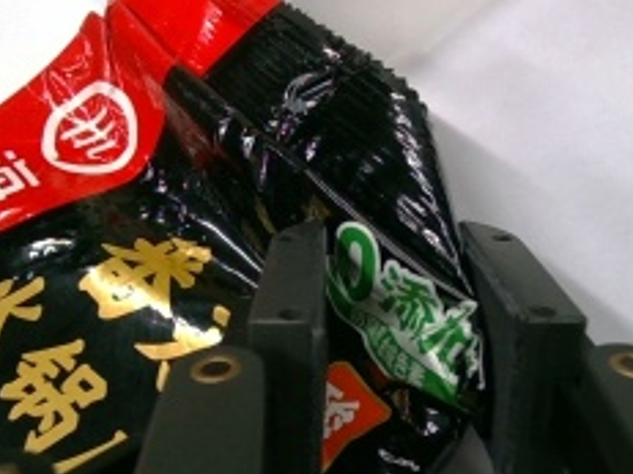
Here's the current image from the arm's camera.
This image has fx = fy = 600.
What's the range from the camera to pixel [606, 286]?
~11 centimetres
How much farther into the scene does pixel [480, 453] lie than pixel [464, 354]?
~3 centimetres
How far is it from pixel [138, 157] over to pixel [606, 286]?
~10 centimetres
